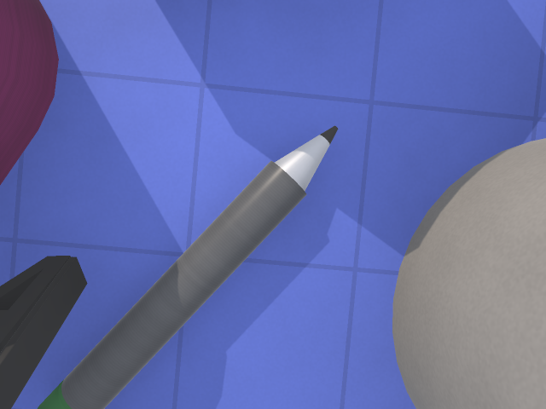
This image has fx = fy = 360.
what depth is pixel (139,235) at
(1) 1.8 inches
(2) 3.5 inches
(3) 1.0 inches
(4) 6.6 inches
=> 2
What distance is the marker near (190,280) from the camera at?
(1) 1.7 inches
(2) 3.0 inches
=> 2
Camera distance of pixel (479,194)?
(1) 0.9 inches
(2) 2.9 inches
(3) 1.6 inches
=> 2
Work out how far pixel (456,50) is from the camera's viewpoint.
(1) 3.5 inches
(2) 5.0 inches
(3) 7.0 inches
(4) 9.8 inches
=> 1
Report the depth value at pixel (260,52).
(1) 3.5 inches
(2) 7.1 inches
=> 1
